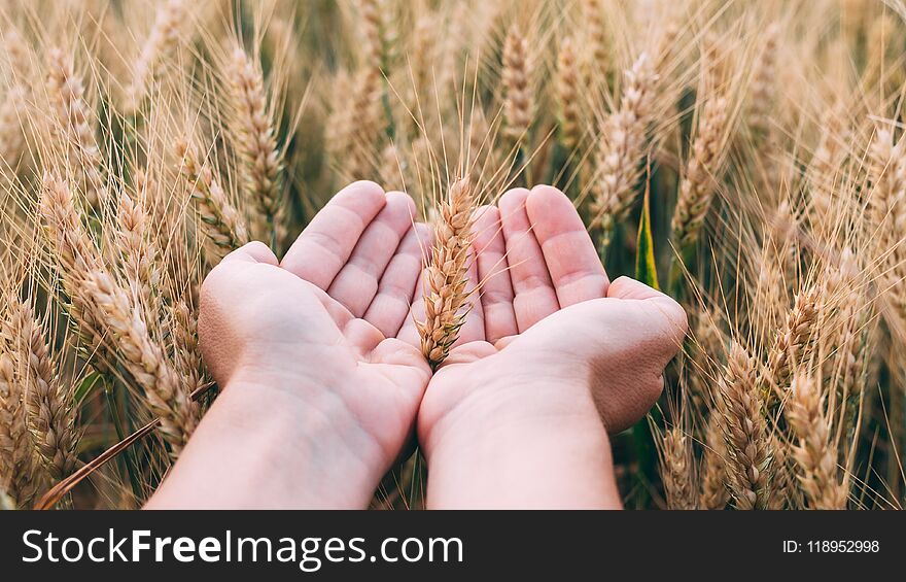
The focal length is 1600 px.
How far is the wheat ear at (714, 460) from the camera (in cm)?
57.2
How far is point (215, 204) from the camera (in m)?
0.59
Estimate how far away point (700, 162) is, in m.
0.61
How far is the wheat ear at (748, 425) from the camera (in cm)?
54.4
